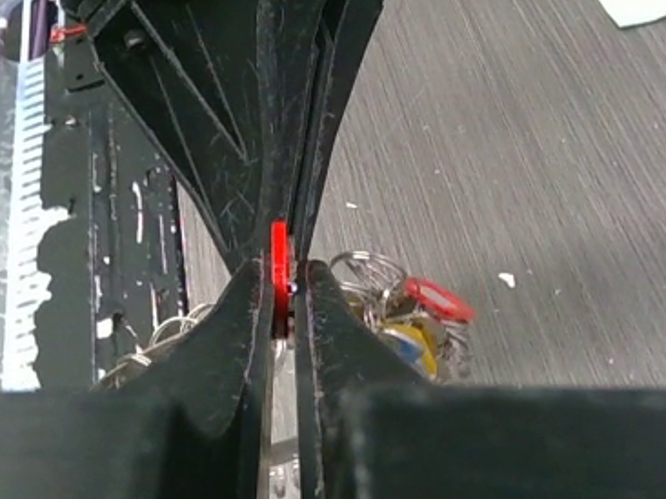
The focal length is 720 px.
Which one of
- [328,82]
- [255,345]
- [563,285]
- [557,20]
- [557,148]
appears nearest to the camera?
[255,345]

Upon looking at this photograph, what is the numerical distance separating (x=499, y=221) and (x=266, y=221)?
0.275m

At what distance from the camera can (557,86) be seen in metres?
0.456

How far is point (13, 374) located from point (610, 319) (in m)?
0.361

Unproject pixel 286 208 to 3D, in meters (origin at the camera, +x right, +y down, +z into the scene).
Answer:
(-0.012, -0.010, 0.177)

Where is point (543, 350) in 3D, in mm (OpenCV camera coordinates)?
(111, 53, 391)

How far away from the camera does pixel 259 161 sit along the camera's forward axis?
0.172 meters

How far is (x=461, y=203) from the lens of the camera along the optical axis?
0.438 metres

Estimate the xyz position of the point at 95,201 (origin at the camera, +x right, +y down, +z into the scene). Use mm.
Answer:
(-170, -34, 501)

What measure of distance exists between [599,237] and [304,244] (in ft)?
0.891

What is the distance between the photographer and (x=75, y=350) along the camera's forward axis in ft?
1.491

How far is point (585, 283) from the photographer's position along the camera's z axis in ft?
1.316

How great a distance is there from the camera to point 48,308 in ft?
1.548

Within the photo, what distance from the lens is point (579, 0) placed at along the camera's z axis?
1.574ft

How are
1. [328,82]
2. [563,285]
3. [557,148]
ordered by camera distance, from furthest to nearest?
1. [557,148]
2. [563,285]
3. [328,82]

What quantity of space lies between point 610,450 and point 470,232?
1.314ft

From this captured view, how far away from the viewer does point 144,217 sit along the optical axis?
487mm

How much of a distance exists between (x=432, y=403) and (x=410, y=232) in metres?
0.404

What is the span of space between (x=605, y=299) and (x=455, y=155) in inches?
4.89

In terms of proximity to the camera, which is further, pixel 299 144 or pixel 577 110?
pixel 577 110

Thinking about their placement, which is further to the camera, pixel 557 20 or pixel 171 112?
pixel 557 20

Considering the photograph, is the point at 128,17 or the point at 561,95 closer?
the point at 128,17

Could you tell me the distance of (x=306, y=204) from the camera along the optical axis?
18.1 centimetres
